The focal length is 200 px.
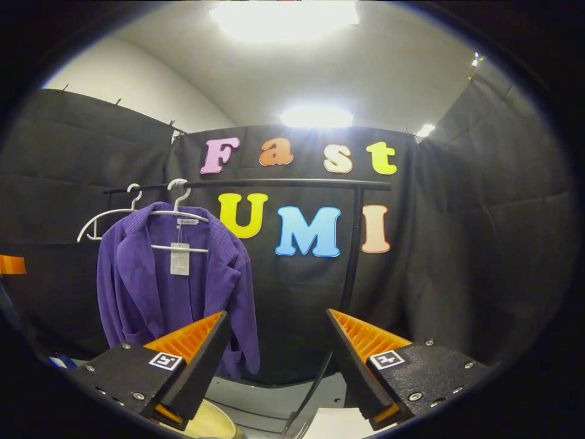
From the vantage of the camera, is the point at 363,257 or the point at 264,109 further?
the point at 264,109

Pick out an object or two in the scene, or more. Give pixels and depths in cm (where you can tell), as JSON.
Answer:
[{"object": "jacket", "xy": [167, 286], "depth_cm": 42.0}, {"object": "rail", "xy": [283, 182]}]

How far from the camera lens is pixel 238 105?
97.68 inches

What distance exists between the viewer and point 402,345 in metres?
0.077

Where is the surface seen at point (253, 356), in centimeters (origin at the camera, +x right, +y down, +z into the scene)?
(-11.5, 50.0, 46.5)

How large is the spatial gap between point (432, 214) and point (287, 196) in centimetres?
85.1

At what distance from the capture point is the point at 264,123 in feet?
10.307

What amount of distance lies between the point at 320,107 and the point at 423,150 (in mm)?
2252

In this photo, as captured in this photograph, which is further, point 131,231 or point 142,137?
point 142,137

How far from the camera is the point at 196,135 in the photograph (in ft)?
4.465

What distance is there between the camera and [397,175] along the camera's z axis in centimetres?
110.3

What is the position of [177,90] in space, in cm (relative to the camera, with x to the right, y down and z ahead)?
(-126.8, -171.0, 145.3)

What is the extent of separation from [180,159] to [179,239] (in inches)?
48.23

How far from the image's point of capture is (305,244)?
109.7 cm

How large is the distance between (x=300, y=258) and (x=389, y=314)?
2.337 ft

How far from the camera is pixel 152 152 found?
1.161 meters

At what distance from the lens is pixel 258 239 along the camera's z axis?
1.141 meters

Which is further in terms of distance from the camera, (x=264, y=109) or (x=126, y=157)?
(x=264, y=109)
